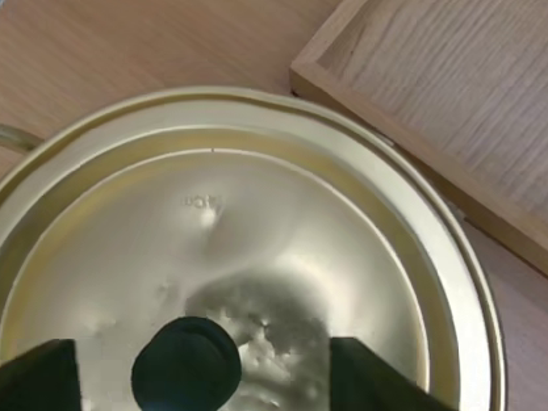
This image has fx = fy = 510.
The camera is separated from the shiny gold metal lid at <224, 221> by 156 mm.
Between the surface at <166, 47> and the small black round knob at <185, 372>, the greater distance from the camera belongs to the surface at <166, 47>.
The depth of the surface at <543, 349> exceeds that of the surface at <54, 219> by 51 mm.
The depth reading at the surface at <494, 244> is 218 mm.
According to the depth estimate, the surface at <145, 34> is 248 mm from the camera.
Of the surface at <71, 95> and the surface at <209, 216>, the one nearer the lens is the surface at <209, 216>.
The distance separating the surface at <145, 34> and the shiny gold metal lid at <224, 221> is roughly 134 mm.
